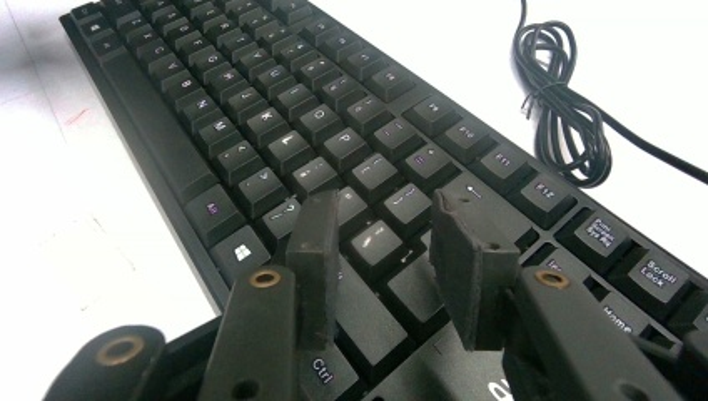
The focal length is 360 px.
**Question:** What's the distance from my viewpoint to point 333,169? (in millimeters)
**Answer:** about 142 mm

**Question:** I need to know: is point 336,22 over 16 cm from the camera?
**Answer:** yes

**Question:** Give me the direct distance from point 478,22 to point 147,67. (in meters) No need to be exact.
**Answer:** about 0.20 m

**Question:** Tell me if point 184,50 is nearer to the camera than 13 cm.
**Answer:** no

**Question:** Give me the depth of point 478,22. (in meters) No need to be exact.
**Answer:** about 0.23 m

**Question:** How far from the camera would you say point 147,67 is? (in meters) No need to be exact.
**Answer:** about 0.19 m

